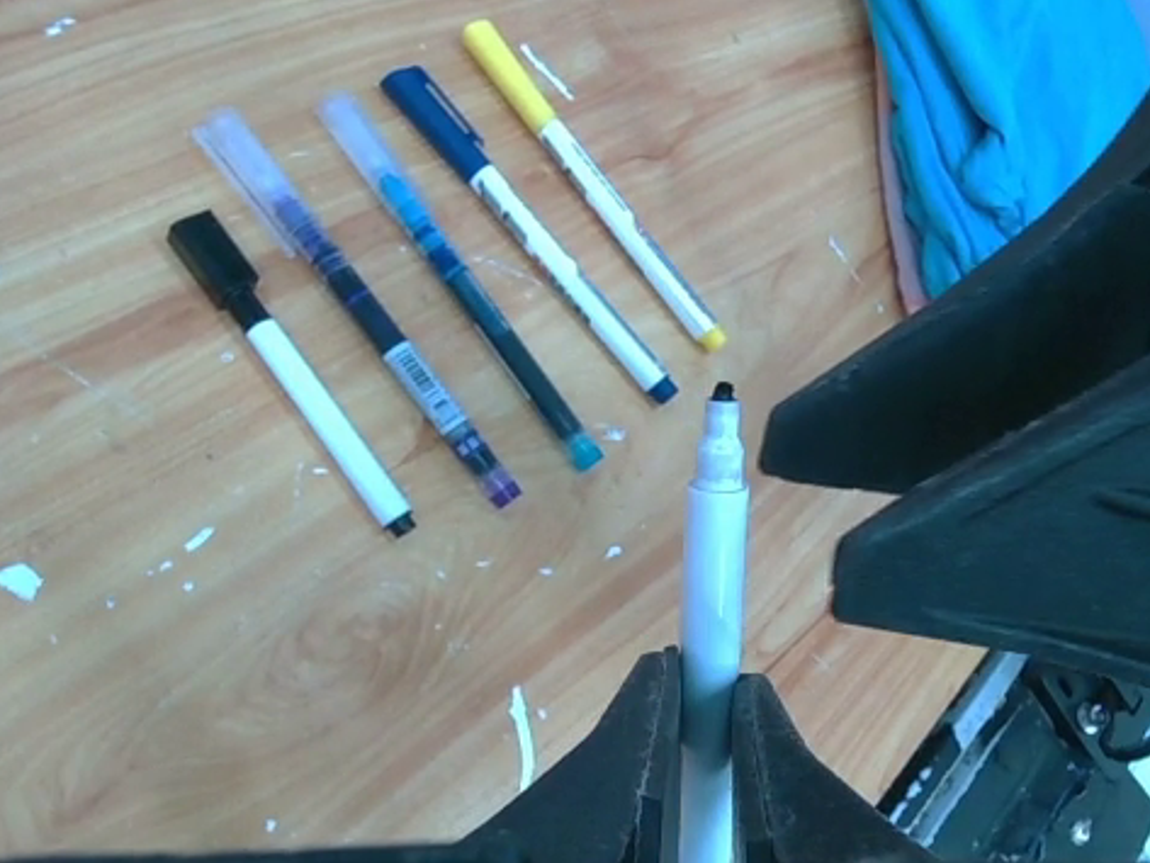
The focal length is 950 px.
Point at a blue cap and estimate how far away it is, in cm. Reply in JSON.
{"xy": [409, 88], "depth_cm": 31.1}
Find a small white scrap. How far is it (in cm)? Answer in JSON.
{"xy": [20, 579], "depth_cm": 22.8}
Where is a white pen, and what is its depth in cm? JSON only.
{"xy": [716, 494], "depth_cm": 13.2}
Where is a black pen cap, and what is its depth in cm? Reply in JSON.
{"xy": [220, 266], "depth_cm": 26.1}
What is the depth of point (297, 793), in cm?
25.1
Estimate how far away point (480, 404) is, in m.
0.308
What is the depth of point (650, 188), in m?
0.371
